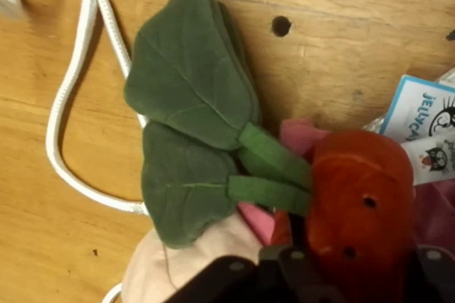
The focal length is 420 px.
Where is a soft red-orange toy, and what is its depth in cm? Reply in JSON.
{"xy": [358, 222], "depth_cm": 13.0}
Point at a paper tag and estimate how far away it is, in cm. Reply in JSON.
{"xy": [437, 108], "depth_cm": 17.4}
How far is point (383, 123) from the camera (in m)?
0.184
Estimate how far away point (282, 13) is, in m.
0.198
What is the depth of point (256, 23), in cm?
20.3
